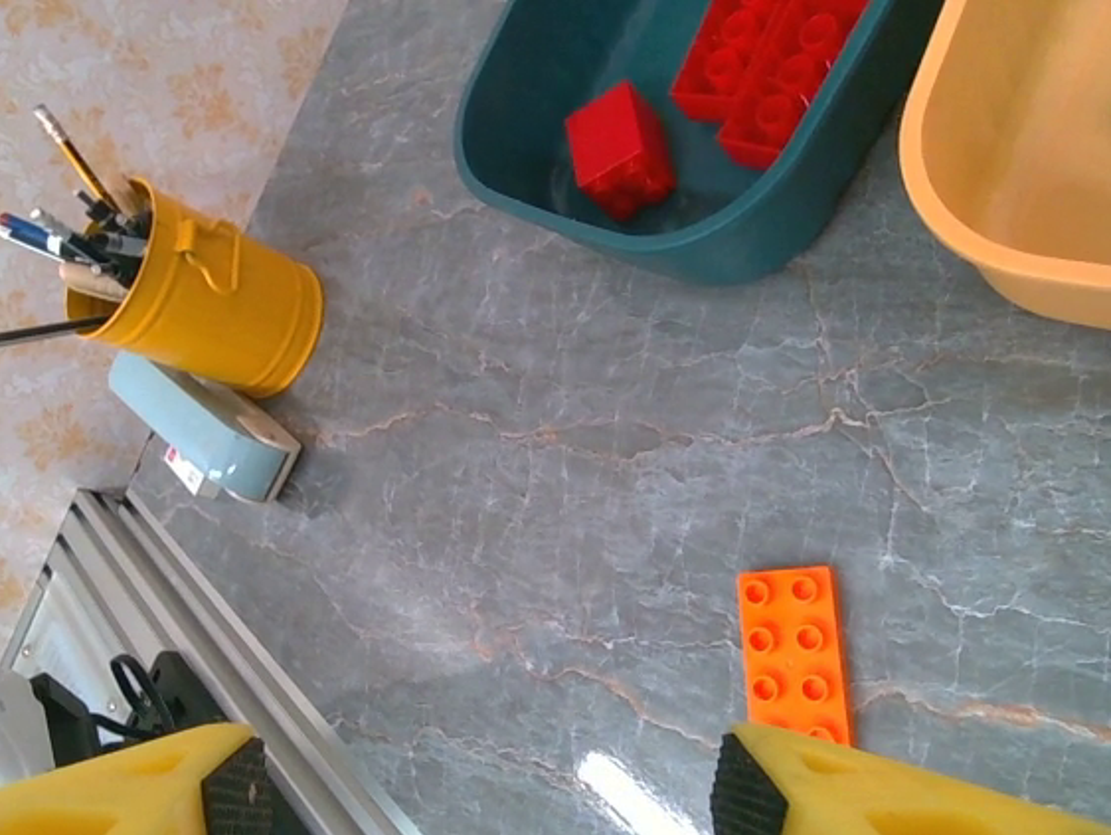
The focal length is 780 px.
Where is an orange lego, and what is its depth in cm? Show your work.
Position in the image: (795, 649)
Edges: (743, 663), (842, 654)
Size in the image = √((842 − 743)² + (663 − 654)²) = 99 px
Real size ≈ 3.2 cm
Distance = focal length × real size ÷ size in the image = 780 × 3.2 ÷ 99 = 25.2 cm
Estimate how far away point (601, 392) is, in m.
0.339
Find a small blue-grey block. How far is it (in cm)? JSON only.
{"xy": [202, 426], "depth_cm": 43.9}
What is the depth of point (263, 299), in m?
0.444
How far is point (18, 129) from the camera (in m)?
0.507
